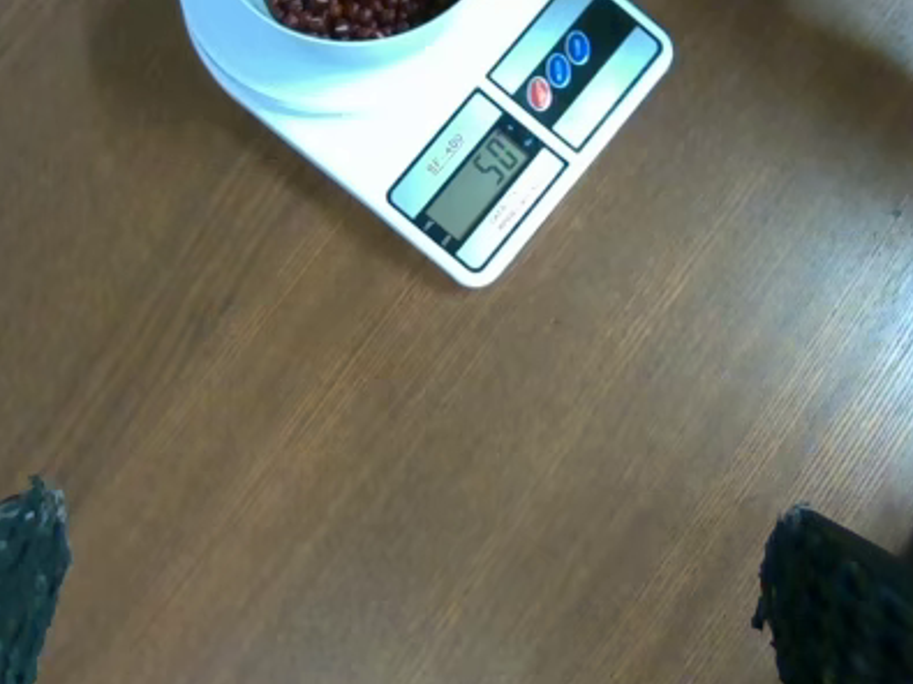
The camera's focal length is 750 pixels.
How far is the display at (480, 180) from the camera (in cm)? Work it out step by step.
True size ≈ 5.1 cm
Opposite edges: (442, 226), (514, 141)
Size in the image = sqrt((514 - 442)^2 + (226 - 141)^2) = 111 px
Depth = focal length * true size / size in the image = 750 * 5.1 / 111 = 34.5 cm
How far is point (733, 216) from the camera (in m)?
0.355
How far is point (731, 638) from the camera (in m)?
0.327
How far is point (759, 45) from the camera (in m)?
0.367
